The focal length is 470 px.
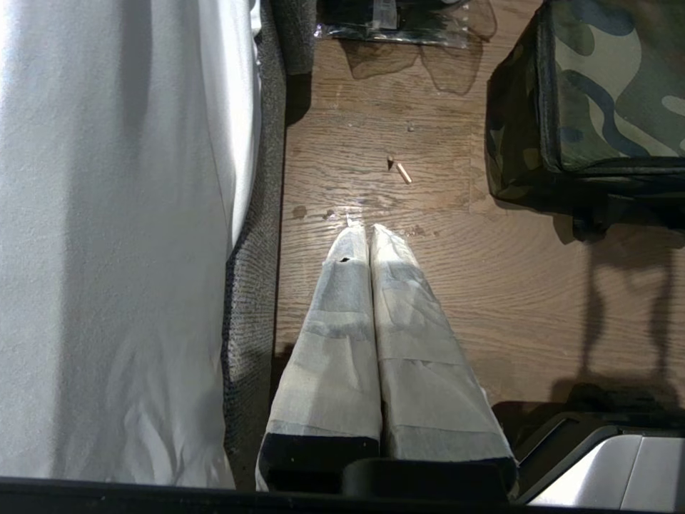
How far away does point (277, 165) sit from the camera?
49.0cm

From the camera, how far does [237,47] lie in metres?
0.248

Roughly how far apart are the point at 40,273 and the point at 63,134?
3.5 centimetres

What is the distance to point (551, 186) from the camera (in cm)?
55.8

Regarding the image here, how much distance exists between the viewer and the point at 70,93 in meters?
0.115

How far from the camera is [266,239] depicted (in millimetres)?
426

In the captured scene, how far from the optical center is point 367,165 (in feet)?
2.191

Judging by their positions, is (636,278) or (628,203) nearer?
(628,203)

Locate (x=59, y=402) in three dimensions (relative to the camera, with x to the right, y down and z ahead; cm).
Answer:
(-7.0, 3.6, 11.1)

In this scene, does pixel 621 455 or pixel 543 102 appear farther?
pixel 543 102

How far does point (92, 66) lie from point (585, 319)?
681mm

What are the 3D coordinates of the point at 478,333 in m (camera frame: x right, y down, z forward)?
(0.187, 0.107, 0.647)

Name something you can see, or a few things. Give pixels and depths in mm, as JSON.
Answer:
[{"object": "bag", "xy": [643, 86], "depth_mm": 507}]

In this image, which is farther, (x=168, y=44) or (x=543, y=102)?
(x=543, y=102)

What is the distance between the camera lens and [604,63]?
1.670ft

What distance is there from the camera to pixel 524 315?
651 mm

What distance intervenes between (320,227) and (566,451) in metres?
0.398

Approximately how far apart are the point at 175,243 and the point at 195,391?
0.073 m
